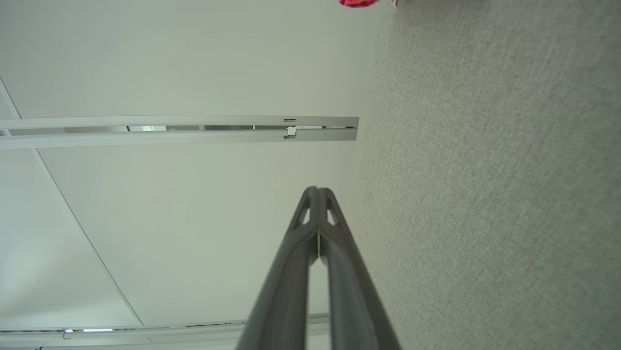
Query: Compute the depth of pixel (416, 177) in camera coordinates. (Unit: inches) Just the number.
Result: 8.5
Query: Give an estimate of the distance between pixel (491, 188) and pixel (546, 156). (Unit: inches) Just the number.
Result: 1.4
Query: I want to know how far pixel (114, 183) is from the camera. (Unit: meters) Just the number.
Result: 0.730
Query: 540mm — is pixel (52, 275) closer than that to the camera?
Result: no
